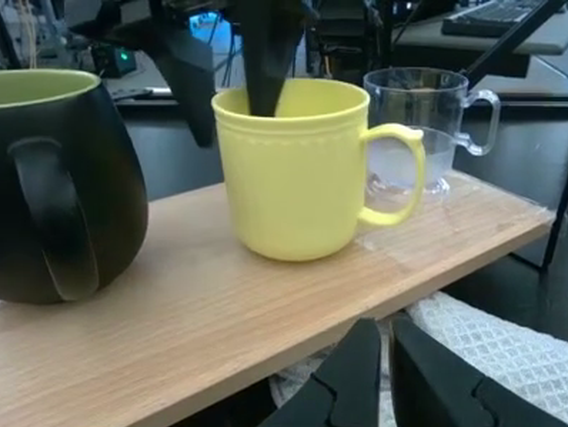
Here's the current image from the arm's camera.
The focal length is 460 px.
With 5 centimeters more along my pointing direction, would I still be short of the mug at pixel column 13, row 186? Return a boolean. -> True
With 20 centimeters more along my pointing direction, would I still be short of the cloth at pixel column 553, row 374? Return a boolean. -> False
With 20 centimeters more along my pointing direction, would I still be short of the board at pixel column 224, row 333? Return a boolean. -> False
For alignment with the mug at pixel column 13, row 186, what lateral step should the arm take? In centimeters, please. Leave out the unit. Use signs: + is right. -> -15.1
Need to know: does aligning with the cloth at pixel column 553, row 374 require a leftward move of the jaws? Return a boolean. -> False
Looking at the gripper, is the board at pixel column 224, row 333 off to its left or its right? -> left
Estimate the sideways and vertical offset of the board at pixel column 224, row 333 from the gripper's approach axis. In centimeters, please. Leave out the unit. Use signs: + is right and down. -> (-7.0, 5.8)
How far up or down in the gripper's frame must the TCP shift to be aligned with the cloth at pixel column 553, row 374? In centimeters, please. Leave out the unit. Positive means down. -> 7.9
